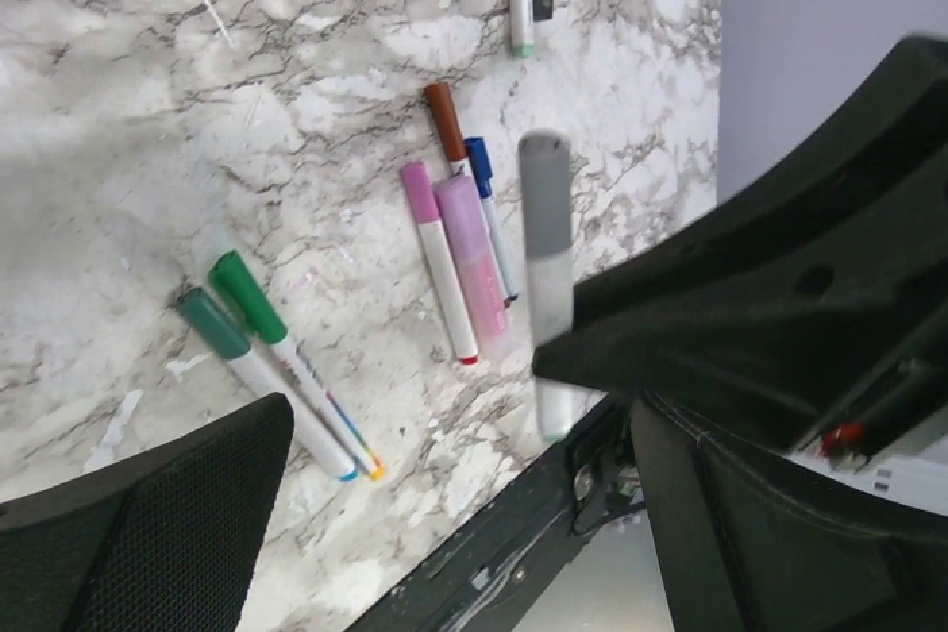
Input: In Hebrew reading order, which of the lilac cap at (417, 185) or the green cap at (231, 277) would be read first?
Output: The lilac cap
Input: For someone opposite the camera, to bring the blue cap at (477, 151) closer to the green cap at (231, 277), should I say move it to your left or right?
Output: Right
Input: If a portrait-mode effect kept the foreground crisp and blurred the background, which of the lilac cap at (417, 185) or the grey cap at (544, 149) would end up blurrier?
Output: The lilac cap
